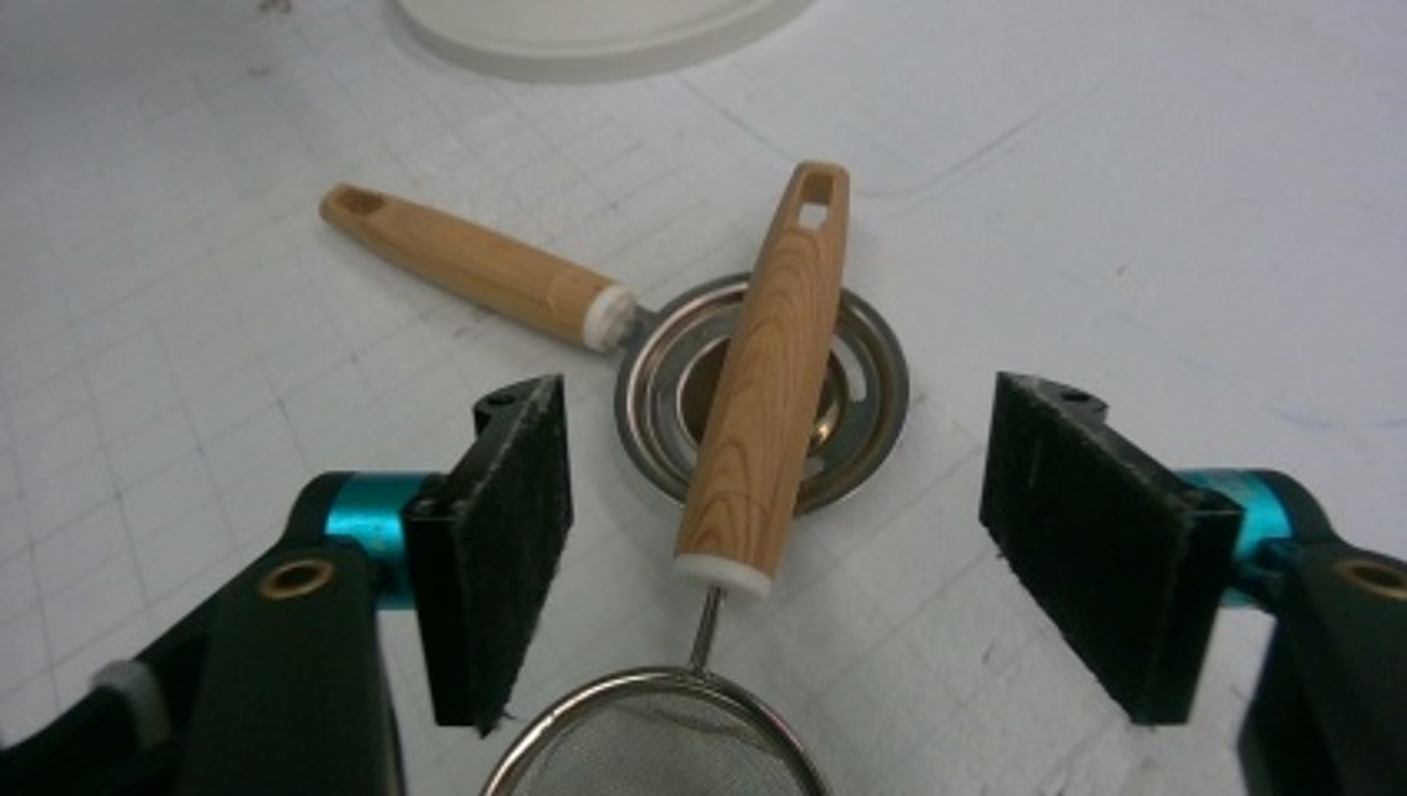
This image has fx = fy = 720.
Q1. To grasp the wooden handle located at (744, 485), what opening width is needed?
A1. 22 millimeters

